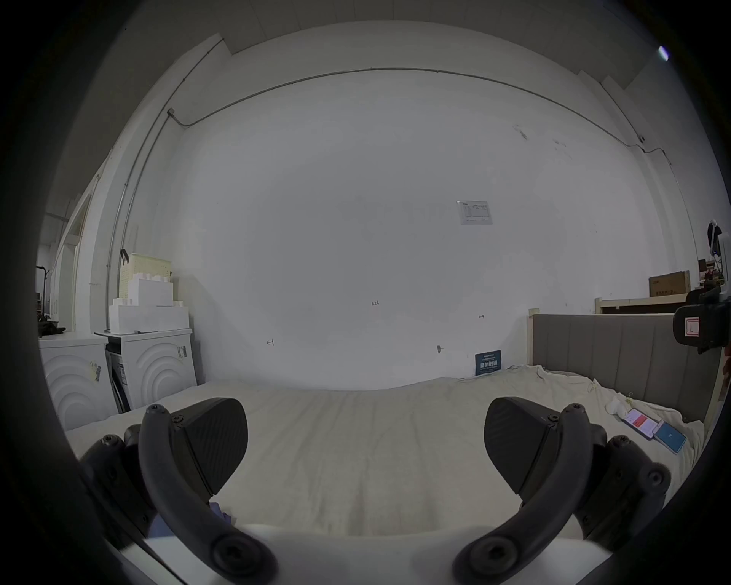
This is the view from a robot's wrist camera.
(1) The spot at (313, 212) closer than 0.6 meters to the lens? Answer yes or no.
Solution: no
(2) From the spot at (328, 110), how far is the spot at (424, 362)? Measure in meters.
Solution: 1.94 meters
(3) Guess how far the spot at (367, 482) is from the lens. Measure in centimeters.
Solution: 38 centimeters
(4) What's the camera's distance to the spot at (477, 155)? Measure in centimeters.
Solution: 119 centimeters
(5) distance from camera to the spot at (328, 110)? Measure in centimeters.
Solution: 129 centimeters
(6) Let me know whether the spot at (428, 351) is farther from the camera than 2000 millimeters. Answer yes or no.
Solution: no
